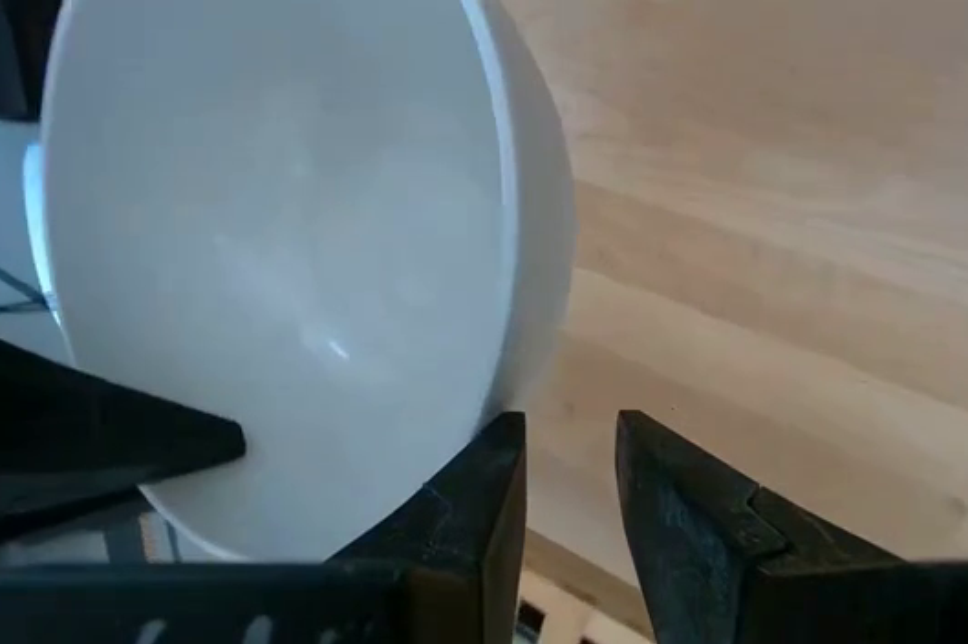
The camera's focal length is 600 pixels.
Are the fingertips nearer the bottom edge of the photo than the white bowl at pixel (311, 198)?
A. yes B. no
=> A
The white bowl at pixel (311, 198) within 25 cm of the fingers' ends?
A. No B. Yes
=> B
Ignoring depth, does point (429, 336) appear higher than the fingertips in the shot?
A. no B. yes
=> B
